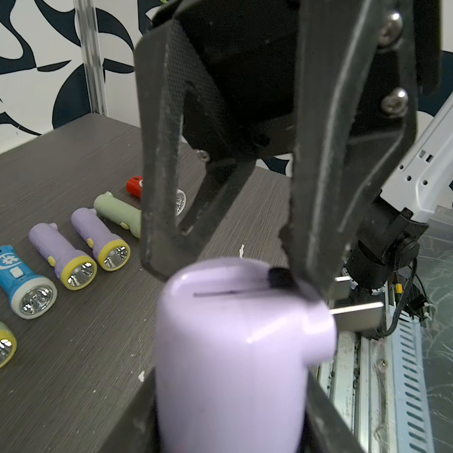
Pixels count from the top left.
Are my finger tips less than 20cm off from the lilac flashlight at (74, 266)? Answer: No.
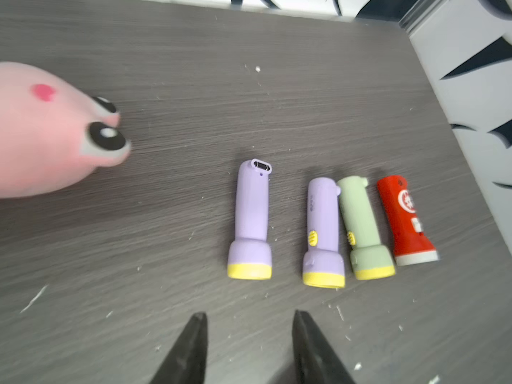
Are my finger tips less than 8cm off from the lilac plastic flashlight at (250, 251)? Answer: No.
